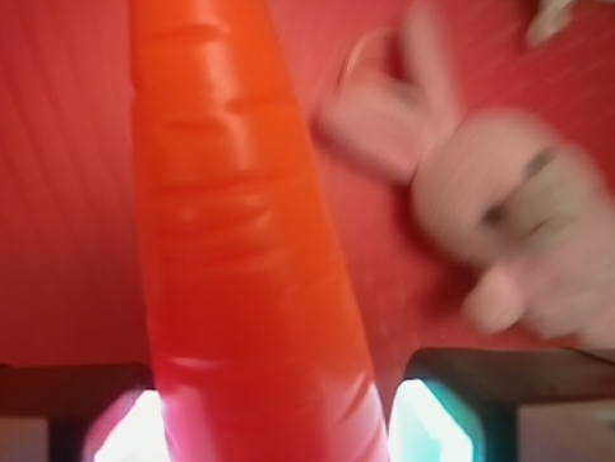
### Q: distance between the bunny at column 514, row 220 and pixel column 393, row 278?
39mm

